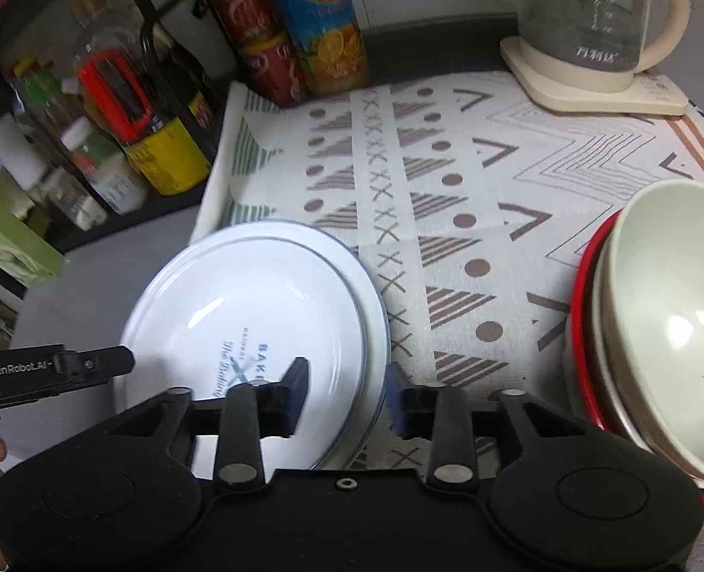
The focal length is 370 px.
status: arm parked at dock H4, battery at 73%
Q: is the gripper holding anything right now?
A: no, nothing between its jaws
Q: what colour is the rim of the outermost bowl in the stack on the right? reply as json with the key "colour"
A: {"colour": "red"}
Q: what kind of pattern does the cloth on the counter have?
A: it has a geometric pattern of striped triangles, dots, crosses and zigzag lines.
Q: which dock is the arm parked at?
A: the arm is parked at dock H4.
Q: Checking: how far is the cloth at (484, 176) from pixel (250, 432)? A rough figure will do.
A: Roughly 28 centimetres
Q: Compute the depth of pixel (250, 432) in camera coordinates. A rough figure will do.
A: Roughly 7 centimetres
